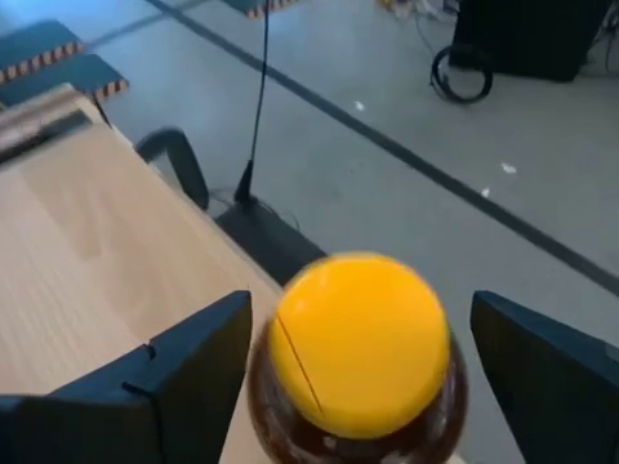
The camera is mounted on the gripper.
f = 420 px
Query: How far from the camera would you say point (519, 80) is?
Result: about 1.95 m
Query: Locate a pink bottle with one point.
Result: not in the image
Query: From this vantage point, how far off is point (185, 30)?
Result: about 2.46 m
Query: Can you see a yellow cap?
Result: yep
